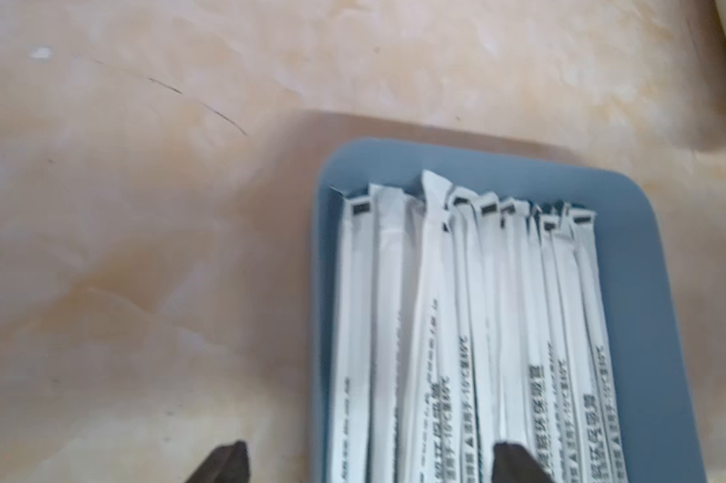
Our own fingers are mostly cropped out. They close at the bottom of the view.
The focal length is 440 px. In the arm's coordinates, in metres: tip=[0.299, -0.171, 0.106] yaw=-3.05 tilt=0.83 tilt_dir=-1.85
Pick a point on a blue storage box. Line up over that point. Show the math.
Blue storage box: pixel (652, 385)
Going straight down, the gripper lands at: (281, 420)
Offset right in the picture ≈ 0.184 m
Offset up in the picture ≈ 0.009 m
Picture right, in the arm's axes = (cos(yaw), sin(yaw)) = (cos(-3.05), sin(-3.05)) = (-0.996, -0.091)
Picture up, in the arm's axes = (-sin(yaw), cos(yaw)) = (0.091, -0.996)
Move = offset right × picture right + offset up × picture up = 0.184 × (-0.996, -0.091) + 0.009 × (0.091, -0.996) = (-0.182, -0.026) m
Target = tip + move = (0.299, -0.171) + (-0.182, -0.026) = (0.117, -0.197) m
Length of the move = √((-0.182)² + (-0.026)²) = 0.184 m
Lined up before the move (within 0.02 m)? 0.184 ≥ 0.02, so no
